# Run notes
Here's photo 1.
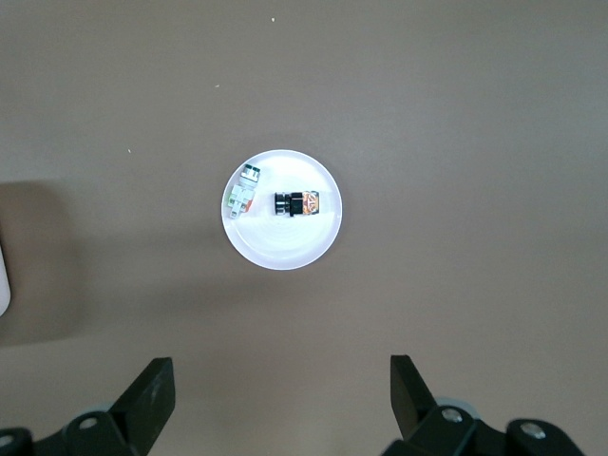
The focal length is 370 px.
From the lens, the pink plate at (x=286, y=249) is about 58.6 cm away.
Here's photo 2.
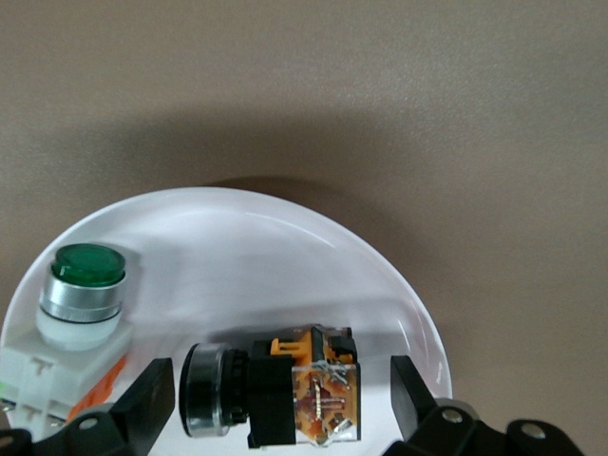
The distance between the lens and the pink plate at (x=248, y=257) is 14.8 cm.
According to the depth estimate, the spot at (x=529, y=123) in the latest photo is 13.5 cm from the camera.
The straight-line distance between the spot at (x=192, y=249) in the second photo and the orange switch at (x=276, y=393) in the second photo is 6.4 cm.
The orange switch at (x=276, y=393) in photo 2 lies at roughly 13.4 cm from the camera.
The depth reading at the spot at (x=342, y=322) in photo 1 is 60.7 cm.
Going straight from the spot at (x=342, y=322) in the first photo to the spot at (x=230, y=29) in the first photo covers 48.8 cm.
